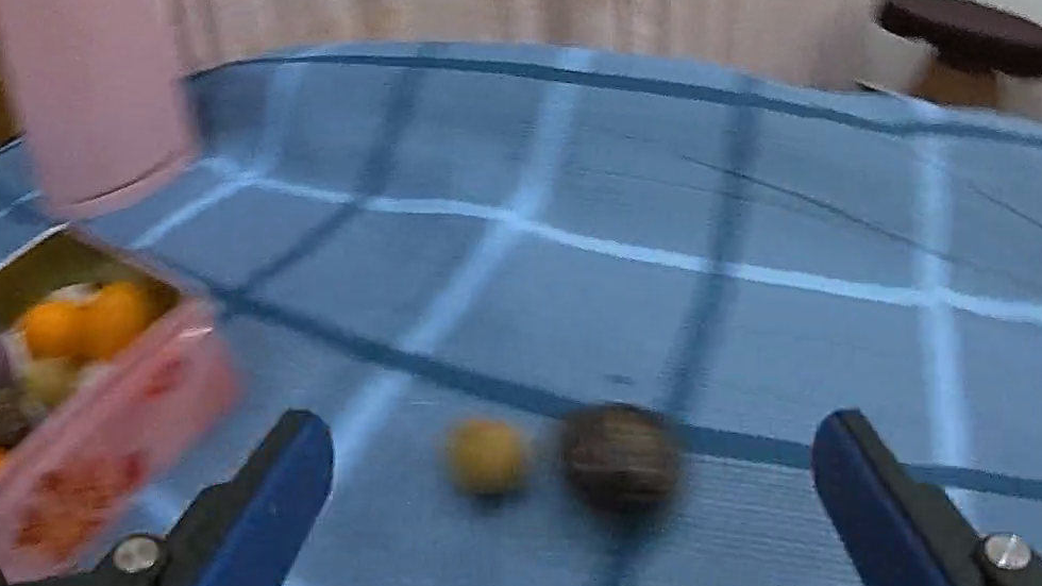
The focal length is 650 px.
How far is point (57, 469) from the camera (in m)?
0.155
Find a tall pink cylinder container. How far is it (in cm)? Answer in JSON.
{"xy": [82, 45], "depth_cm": 32.3}
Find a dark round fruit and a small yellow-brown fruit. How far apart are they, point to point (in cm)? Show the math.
Dark round fruit: pixel (621, 455), depth ≈ 18.2 cm
Small yellow-brown fruit: pixel (487, 455), depth ≈ 19.1 cm
Difference in the image plane ≈ 4.0 cm
Depth difference = 19.1 − 18.2 = 0.9 cm
Total distance = √(difference in the image plane² + depth difference²) = √(4.0² + 0.9²) = 4.1 cm
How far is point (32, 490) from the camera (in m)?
0.144
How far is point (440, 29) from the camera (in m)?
1.248
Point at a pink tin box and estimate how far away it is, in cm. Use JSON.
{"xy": [87, 474], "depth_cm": 16.7}
